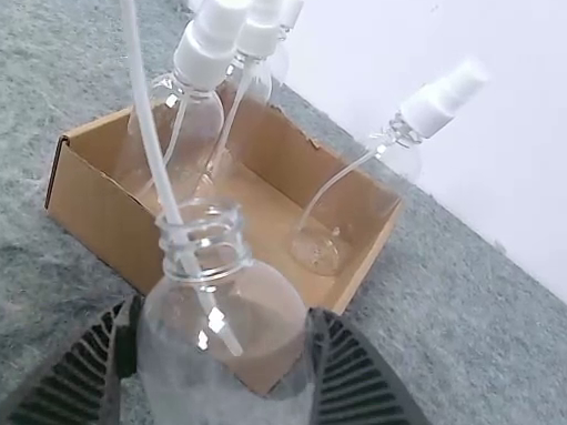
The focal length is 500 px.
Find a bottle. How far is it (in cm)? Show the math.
Location: (230, 413)
Endpoints: (138, 342), (311, 336)
Apparent span = √((311 - 138)² + (342 - 336)²) = 173 px
Actual span ≈ 4.1 cm
Distance from the camera = focal length × actual span / apparent span = 500 × 4.1 / 173 = 11.8 cm
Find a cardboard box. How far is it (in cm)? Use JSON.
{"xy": [284, 169], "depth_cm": 35.5}
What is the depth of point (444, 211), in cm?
44.1
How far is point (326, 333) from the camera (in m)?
0.114
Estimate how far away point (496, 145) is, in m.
0.407
